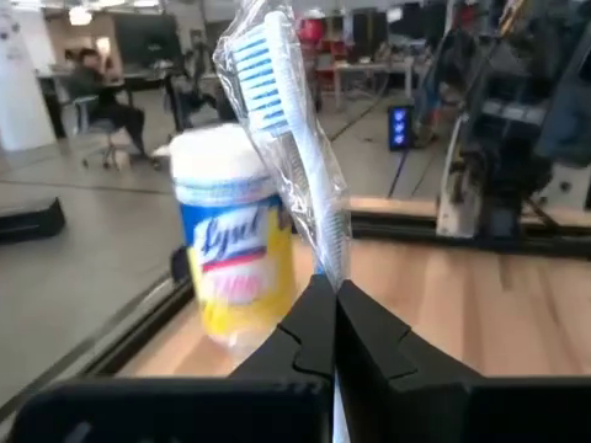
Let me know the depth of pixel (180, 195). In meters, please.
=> 0.358 m
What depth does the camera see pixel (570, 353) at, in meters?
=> 0.371 m
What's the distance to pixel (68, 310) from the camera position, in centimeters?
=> 192.1 cm
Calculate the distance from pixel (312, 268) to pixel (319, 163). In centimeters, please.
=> 45.3 cm
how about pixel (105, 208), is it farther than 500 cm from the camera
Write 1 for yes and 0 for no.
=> 0
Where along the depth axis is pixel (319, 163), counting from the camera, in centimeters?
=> 10.4 cm
